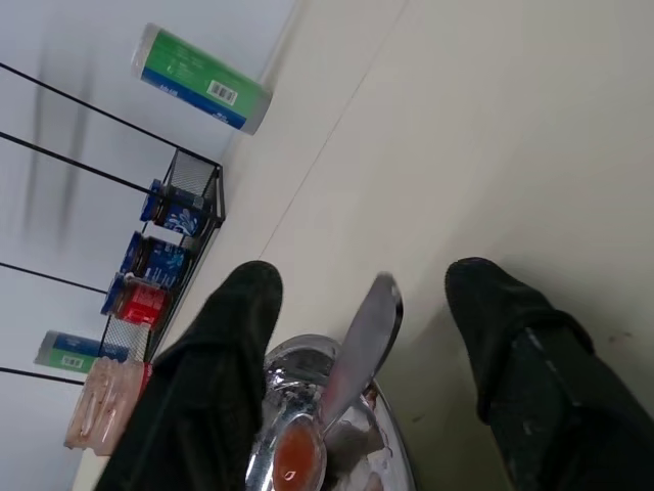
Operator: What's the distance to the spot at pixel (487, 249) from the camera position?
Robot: 11.6 centimeters
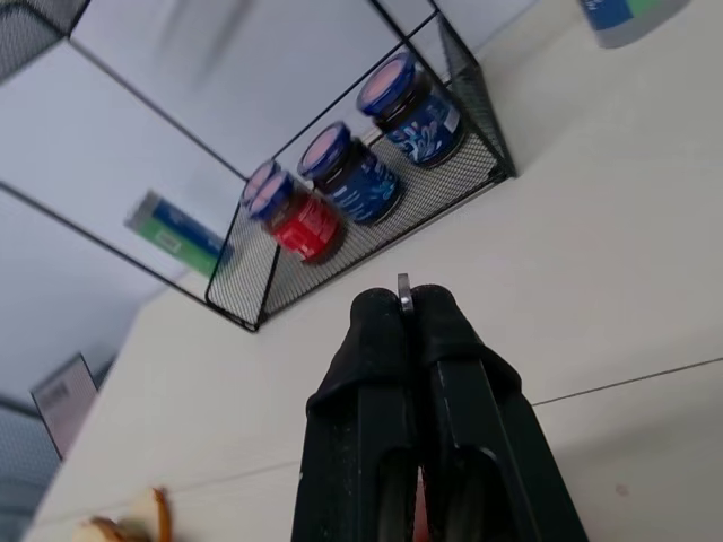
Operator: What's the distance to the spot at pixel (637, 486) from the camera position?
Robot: 16.2 centimeters
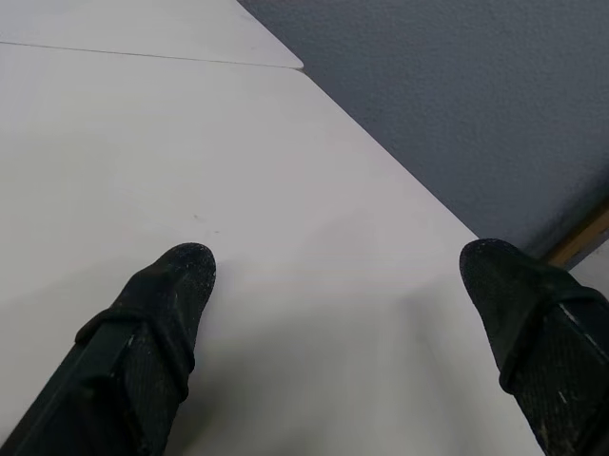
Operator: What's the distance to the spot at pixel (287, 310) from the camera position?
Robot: 11.7 centimeters
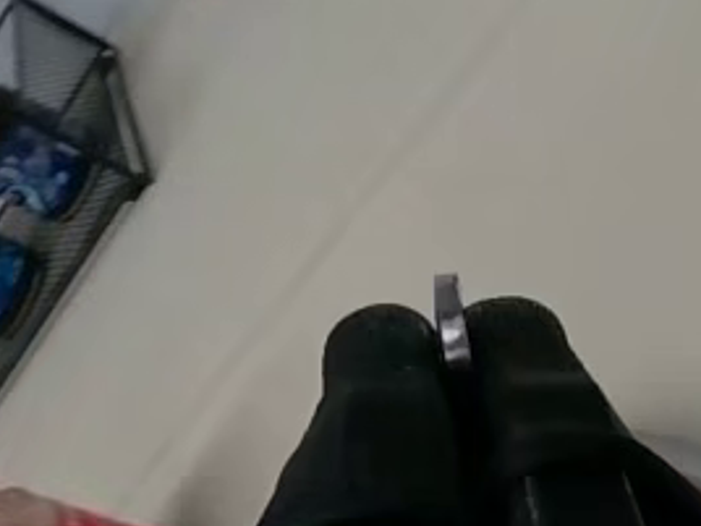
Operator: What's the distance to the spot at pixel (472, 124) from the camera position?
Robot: 30.4 centimeters
